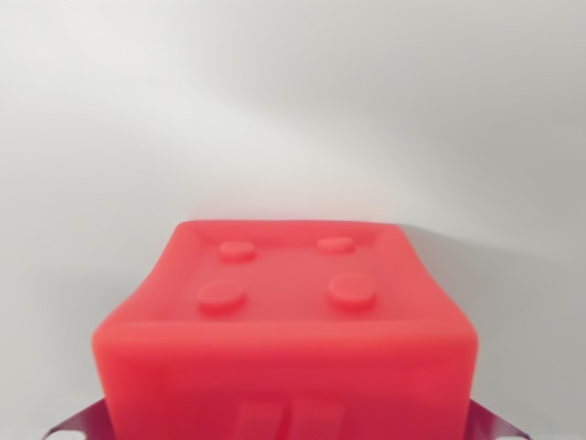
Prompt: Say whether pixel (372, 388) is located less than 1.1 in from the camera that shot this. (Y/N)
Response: N.

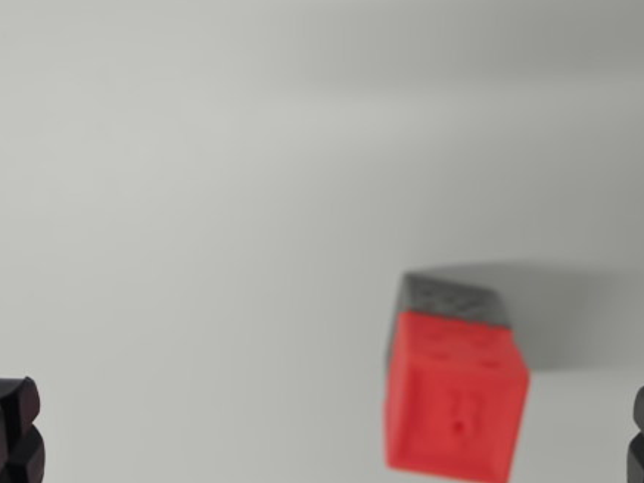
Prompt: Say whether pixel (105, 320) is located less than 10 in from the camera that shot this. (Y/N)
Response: N.

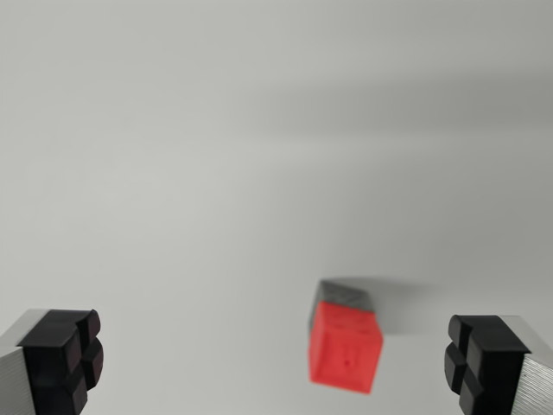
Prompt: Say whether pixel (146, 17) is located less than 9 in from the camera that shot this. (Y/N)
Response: N.

